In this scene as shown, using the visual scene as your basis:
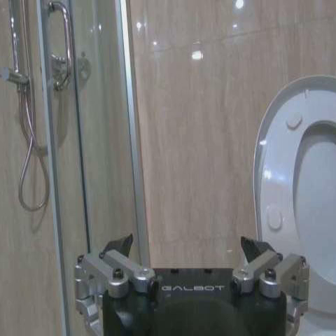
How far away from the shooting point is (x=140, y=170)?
966 mm

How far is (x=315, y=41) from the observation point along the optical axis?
0.822m

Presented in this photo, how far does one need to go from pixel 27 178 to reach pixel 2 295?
44.0cm

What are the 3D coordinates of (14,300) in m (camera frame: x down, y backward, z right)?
(0.463, -1.075, -0.713)

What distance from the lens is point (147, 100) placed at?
3.184 feet

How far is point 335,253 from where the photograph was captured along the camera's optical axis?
1.773 ft

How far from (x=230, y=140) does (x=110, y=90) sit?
47.2 cm

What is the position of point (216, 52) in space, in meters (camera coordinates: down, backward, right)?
(-0.349, -0.902, 0.195)

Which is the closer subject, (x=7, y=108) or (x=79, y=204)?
(x=79, y=204)

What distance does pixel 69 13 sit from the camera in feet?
1.857

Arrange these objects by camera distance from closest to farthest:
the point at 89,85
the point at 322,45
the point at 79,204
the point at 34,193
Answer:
the point at 79,204
the point at 89,85
the point at 322,45
the point at 34,193

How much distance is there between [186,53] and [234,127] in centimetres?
30.1

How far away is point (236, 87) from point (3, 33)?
105.1 centimetres

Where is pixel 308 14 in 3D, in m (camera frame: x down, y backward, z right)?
(-0.433, -0.822, 0.526)

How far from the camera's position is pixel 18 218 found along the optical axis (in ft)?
3.494

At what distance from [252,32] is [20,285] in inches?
51.42

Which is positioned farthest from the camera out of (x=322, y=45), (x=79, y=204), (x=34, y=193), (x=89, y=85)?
(x=34, y=193)

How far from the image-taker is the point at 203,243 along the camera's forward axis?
89.3 centimetres

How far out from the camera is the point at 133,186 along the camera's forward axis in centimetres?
94.0

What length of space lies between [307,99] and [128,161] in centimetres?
63.7

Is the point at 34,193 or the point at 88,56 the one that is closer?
the point at 88,56

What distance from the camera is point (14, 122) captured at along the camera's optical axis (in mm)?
1056

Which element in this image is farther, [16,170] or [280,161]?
[16,170]
